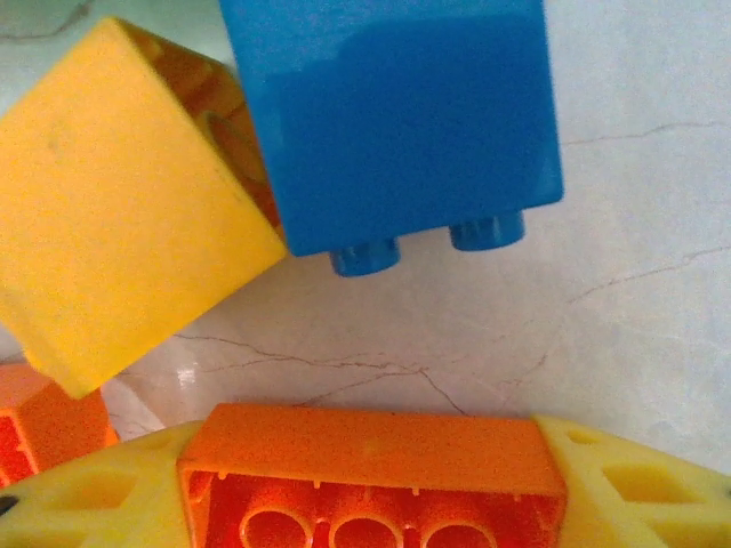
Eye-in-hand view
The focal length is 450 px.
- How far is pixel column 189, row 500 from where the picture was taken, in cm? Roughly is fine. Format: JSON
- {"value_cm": 8}
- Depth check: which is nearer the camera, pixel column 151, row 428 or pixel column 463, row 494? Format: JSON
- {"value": "pixel column 463, row 494"}
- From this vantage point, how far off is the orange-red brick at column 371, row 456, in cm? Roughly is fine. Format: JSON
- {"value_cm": 8}
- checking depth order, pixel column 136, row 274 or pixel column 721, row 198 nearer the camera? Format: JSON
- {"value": "pixel column 136, row 274"}
